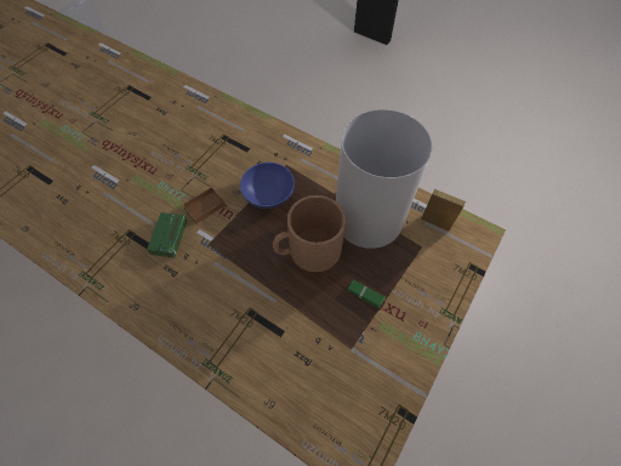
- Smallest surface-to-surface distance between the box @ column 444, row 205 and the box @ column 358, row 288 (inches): 7.2
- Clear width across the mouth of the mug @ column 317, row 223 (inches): 3.3
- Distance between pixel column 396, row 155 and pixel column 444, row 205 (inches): 4.8
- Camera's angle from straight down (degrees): 29
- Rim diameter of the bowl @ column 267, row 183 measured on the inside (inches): 3.9
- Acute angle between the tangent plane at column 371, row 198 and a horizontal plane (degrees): 90
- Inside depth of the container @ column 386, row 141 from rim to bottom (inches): 8.1
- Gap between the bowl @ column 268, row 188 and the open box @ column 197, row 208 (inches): 1.5
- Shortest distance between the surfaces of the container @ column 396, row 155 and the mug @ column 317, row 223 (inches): 0.3
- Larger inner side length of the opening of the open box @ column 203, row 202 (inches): 2.5
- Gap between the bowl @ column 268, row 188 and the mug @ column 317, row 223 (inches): 2.1
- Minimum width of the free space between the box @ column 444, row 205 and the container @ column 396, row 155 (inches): 1.3
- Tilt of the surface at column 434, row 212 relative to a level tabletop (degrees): 90
